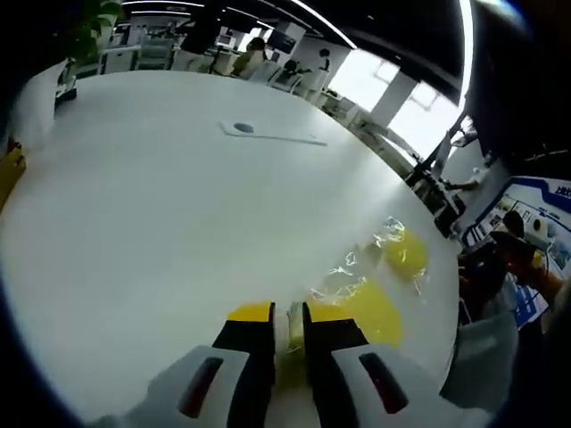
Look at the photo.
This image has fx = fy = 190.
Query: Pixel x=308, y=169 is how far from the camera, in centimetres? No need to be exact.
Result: 33 centimetres
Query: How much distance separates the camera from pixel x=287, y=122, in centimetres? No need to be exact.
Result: 48 centimetres
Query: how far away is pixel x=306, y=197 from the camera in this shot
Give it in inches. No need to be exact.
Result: 11 inches
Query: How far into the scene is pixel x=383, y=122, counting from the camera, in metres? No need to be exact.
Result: 4.08 metres
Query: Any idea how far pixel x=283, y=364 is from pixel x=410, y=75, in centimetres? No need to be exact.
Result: 579 centimetres
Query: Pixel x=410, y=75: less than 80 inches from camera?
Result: no
